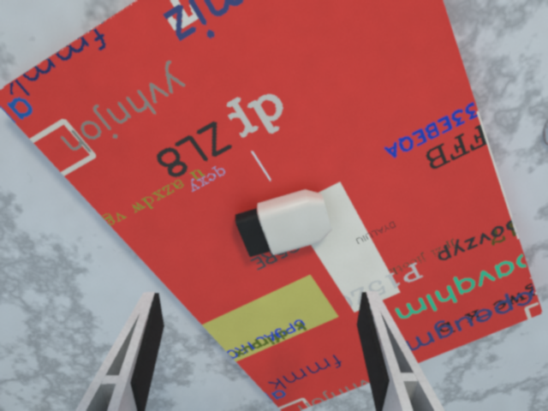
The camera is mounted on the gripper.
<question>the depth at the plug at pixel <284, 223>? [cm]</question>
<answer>18.7</answer>
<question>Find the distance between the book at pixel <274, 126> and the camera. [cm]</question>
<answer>17.6</answer>
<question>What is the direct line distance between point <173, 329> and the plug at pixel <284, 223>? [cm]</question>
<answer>9.9</answer>
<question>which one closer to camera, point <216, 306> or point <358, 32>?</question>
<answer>point <358, 32></answer>
